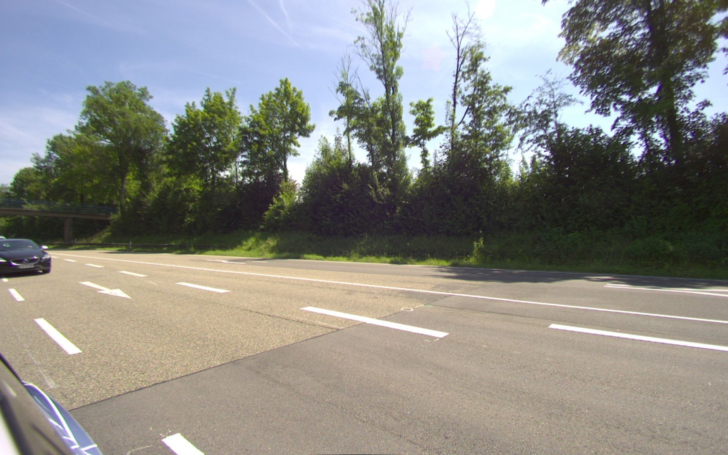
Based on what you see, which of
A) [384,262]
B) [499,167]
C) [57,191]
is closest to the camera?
[384,262]

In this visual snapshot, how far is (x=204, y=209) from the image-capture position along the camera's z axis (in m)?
40.5

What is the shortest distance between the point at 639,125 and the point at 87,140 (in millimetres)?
52242

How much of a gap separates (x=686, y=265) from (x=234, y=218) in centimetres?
3238

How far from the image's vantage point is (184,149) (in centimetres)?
3617

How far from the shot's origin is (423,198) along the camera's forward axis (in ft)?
73.5

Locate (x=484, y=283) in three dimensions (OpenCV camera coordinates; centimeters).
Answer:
(334, 147, 1002)

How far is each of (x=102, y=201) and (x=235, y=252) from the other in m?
38.1

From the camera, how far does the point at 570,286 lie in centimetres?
918

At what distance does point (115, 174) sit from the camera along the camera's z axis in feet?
167

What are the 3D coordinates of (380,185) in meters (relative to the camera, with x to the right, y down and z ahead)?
(1.50, -2.62, 25.25)

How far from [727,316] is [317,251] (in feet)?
70.2

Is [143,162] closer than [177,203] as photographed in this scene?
No

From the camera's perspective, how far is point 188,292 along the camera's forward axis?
9.53 metres

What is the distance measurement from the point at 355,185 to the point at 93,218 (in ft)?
166

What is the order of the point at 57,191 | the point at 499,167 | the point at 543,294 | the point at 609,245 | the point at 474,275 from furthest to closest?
the point at 57,191 > the point at 499,167 > the point at 609,245 > the point at 474,275 > the point at 543,294

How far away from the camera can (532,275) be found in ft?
39.4

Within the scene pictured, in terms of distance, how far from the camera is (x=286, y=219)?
30.7m

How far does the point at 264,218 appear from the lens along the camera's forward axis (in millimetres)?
33710

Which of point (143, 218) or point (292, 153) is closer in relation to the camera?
point (292, 153)

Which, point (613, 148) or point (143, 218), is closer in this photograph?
point (613, 148)

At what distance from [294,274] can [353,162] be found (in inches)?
707

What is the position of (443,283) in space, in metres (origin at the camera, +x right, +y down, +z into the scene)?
(2.29, 1.48, 10.13)
